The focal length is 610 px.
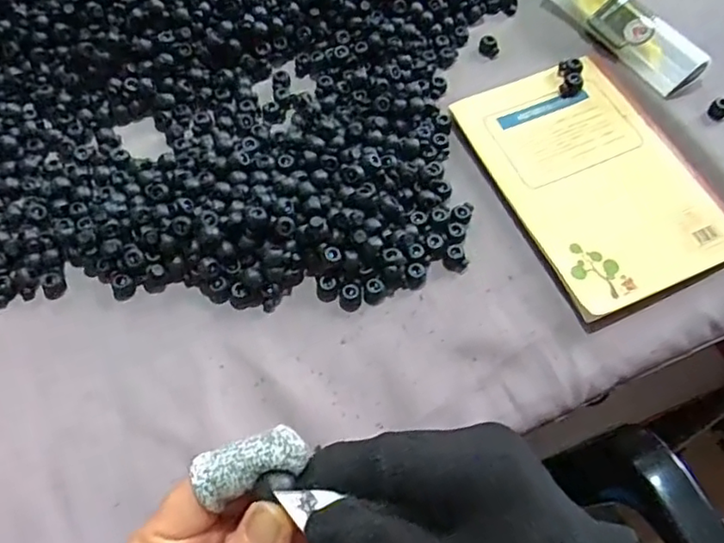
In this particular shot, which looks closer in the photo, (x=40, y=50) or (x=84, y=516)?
(x=84, y=516)

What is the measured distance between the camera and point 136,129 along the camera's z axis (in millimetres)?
505

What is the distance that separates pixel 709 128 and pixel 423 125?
0.733ft

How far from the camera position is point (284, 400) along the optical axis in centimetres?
40.3

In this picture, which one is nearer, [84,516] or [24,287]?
[84,516]

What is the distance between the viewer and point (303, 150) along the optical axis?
469 mm

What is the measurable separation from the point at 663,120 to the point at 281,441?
16.63 inches

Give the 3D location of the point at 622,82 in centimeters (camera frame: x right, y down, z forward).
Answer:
(22.0, -16.1, 51.0)

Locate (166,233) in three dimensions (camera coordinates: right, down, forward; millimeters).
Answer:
(-140, -28, 432)

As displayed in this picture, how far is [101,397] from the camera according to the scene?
40.2cm

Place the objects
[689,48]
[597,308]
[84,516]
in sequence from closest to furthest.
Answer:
[84,516] < [597,308] < [689,48]

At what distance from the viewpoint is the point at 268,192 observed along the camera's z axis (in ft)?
1.448

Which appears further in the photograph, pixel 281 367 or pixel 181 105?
pixel 181 105

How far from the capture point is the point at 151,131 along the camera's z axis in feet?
1.655

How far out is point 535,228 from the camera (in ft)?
1.486

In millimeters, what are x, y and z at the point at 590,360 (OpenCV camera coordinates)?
(154, 60, 418)

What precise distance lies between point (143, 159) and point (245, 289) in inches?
5.85

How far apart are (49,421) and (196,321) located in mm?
110

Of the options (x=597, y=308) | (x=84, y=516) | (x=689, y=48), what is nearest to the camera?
(x=84, y=516)

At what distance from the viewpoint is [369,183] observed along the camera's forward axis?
0.449m

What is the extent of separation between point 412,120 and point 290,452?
328 millimetres

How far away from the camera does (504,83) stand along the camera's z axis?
53.2 centimetres

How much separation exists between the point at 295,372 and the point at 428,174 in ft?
0.590
